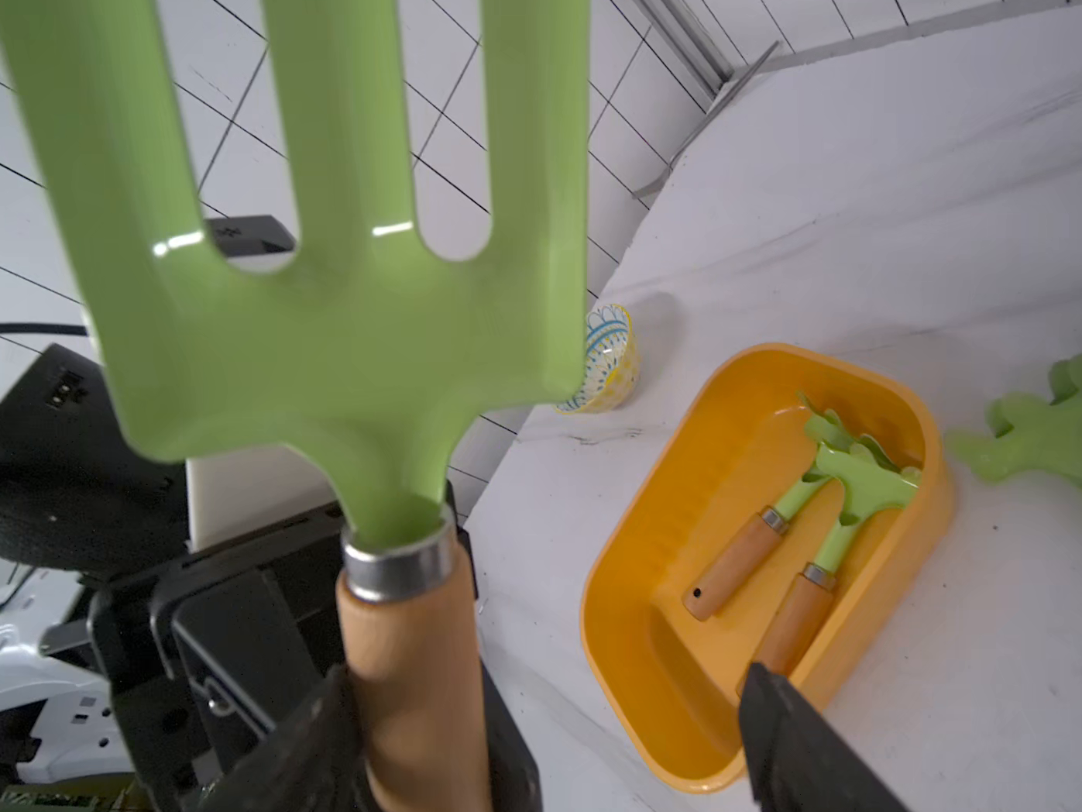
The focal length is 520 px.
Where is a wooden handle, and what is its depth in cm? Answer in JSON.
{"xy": [407, 642], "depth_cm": 8.2}
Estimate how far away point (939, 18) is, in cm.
45.5
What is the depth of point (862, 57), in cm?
50.6
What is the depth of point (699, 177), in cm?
64.1
